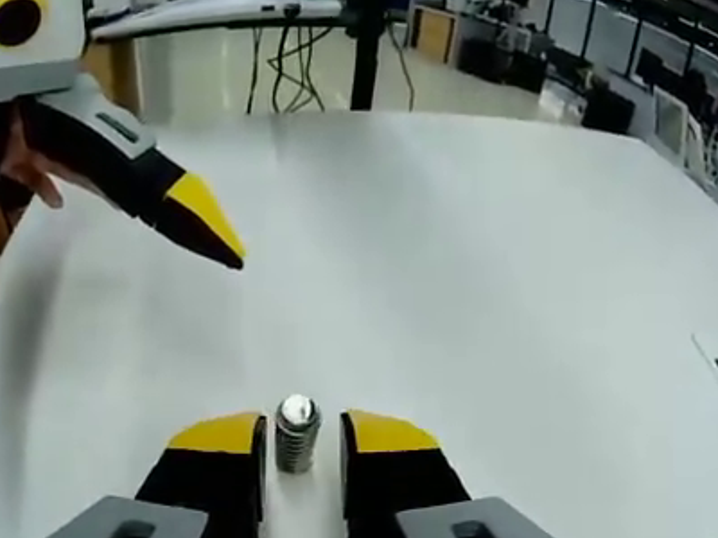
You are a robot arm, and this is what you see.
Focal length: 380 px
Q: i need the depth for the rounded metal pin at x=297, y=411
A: About 117 millimeters
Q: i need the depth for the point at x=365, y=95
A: About 560 millimeters
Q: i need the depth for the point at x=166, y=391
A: About 167 millimeters
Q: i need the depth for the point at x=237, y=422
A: About 98 millimeters
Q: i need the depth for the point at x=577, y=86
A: About 4206 millimeters
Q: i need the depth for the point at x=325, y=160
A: About 371 millimeters
